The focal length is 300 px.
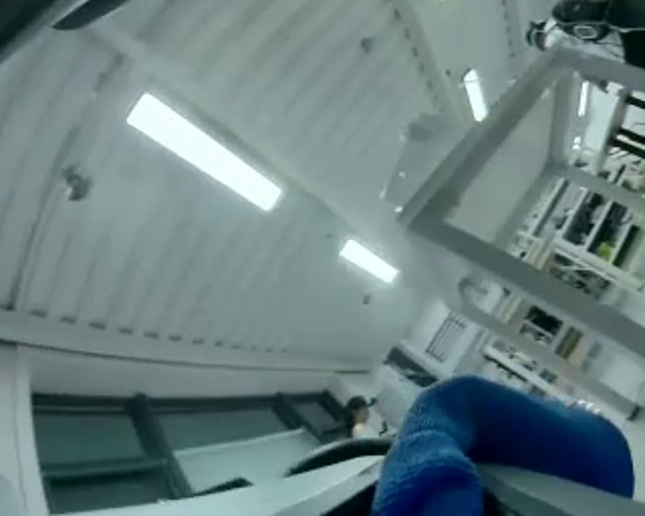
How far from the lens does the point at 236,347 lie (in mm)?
3273

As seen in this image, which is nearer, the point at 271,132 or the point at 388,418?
the point at 271,132

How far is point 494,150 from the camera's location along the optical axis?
61.4cm

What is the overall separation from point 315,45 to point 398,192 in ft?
7.191

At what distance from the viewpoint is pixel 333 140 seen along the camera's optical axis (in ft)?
9.703

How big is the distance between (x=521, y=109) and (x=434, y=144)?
0.253 m

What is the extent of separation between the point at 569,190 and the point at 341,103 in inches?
140.94

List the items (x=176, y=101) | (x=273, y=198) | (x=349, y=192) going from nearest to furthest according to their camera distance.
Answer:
1. (x=176, y=101)
2. (x=273, y=198)
3. (x=349, y=192)

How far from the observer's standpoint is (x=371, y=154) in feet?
10.855

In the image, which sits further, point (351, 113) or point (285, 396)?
point (285, 396)

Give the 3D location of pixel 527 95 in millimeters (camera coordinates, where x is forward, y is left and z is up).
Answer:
(626, -475, 439)

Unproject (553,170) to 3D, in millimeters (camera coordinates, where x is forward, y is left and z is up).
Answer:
(989, -885, 398)

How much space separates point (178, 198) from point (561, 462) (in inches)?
103.31

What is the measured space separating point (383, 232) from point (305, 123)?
181.1 cm

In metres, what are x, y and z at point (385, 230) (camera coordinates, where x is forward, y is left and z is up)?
(4.033, -0.817, 0.373)

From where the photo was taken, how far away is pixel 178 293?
2.648 m

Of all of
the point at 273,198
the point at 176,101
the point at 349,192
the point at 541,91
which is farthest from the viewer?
the point at 349,192

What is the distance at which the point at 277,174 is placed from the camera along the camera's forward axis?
2.579m

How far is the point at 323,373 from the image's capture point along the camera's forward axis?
414.1cm

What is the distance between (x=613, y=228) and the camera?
9.624 ft

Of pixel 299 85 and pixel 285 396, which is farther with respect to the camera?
pixel 285 396

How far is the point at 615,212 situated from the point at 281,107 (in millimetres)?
4285

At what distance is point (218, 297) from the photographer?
2.915m
